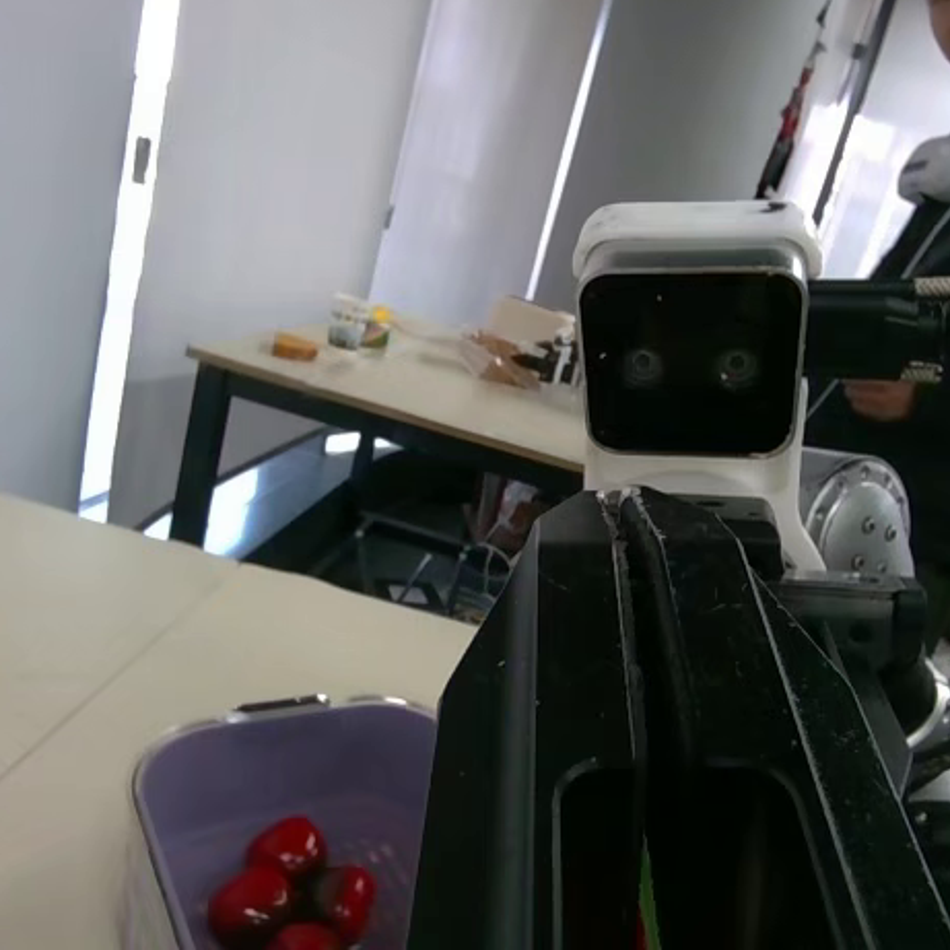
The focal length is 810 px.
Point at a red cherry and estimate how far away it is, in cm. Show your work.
Position in the image: (293, 845)
Endpoints: (276, 822), (295, 879)
Size in pixels = sqrt((295 - 276)^2 + (879 - 822)^2) = 60 px
Physical size: about 2.5 cm
Depth = focal length * physical size / size in pixels = 810 * 2.5 / 60 = 33.8 cm
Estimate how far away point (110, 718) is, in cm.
43.8
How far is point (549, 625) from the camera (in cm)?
6.5
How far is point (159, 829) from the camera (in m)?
0.317
